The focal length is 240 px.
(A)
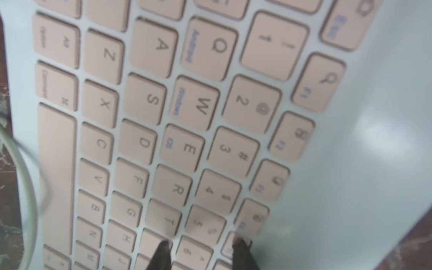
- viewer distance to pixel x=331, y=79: 65 mm.
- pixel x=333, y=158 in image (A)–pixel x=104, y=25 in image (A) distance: 81 mm.
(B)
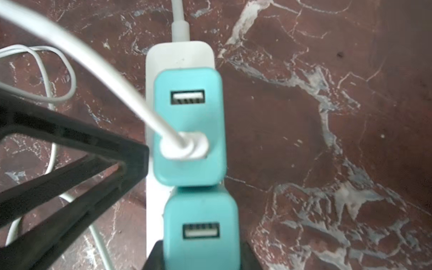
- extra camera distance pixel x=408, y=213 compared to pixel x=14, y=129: 80 mm.
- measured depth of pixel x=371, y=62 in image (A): 62 mm.
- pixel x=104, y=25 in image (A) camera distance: 73 mm.
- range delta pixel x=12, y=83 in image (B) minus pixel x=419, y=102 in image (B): 29 mm.
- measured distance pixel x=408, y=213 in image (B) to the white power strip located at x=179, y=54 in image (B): 151 mm.
